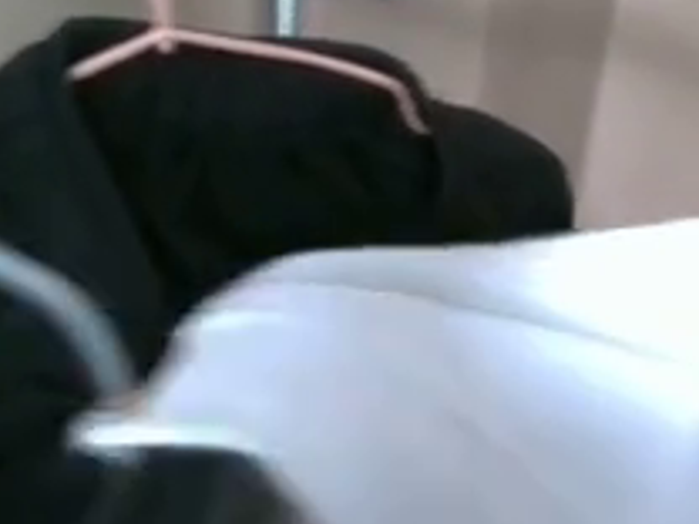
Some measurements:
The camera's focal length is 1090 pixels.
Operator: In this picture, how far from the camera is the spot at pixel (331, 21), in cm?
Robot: Depth: 66.6 cm.
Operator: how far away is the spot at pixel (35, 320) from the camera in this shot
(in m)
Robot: Maybe 0.409 m.
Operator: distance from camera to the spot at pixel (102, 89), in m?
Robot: Maybe 0.413 m.
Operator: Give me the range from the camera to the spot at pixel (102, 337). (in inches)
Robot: 16.4 in.
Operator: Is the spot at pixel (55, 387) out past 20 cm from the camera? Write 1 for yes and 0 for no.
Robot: 1
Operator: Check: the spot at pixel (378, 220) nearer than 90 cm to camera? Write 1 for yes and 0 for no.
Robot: 1
